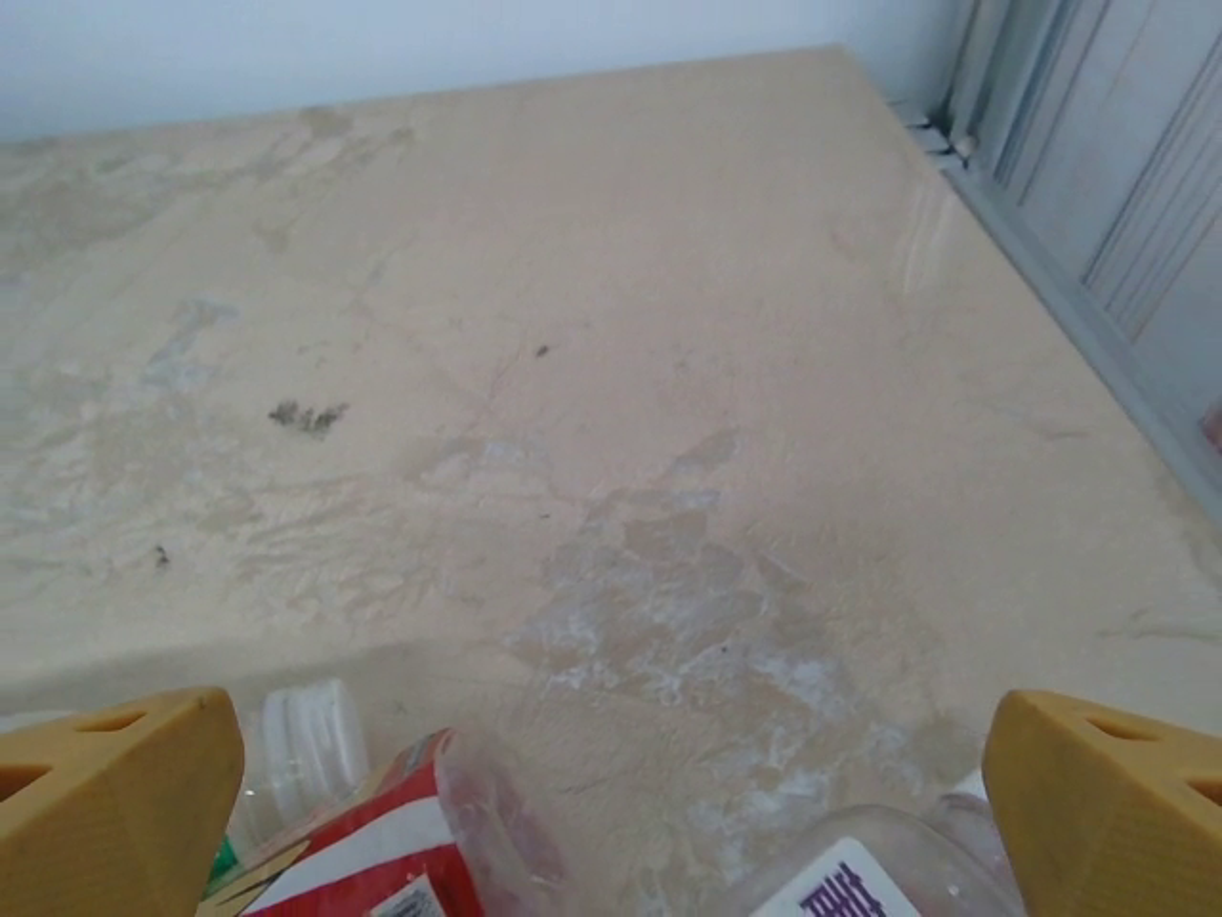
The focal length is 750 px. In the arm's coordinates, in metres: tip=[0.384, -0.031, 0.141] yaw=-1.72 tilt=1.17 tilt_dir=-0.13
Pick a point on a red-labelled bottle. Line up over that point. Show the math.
Red-labelled bottle: at (363, 851)
Where the gripper would land: (631, 910)
Gap right in the image: about -0.049 m
Gap up in the image: about -0.001 m
Image right, in the arm's axes = (cos(yaw), sin(yaw)) = (cos(-1.72), sin(-1.72)) = (-0.149, -0.989)
Image up, in the arm's axes = (-sin(yaw), cos(yaw)) = (0.989, -0.149)
Move = gap right * image right + gap up * image up = -0.049 * (-0.149, -0.989) + (-0.001) * (0.989, -0.149) = (0.006, 0.049) m
Target = tip + move = (0.384, -0.031) + (0.006, 0.049) = (0.390, 0.018) m
Length of the move = sqrt(0.006^2 + 0.049^2) = 0.049 m
Lined up before moving (within 0.02 m)? 0.049 >= 0.02, so no
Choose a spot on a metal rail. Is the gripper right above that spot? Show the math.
Metal rail: at (1058, 289)
Where the gripper would land: (631, 910)
Gap right in the image: about 0.220 m
Gap up in the image: about 0.278 m
Image right, in the arm's axes = (cos(yaw), sin(yaw)) = (cos(-1.72), sin(-1.72)) = (-0.149, -0.989)
Image up, in the arm's axes = (-sin(yaw), cos(yaw)) = (0.989, -0.149)
Move = gap right * image right + gap up * image up = 0.220 * (-0.149, -0.989) + 0.278 * (0.989, -0.149) = (0.242, -0.259) m
Target = tip + move = (0.384, -0.031) + (0.242, -0.259) = (0.626, -0.290) m
Length of the move = sqrt(0.242^2 + (-0.259)^2) = 0.354 m
Lined up (within 0.02 m)? 0.354 >= 0.02, so no
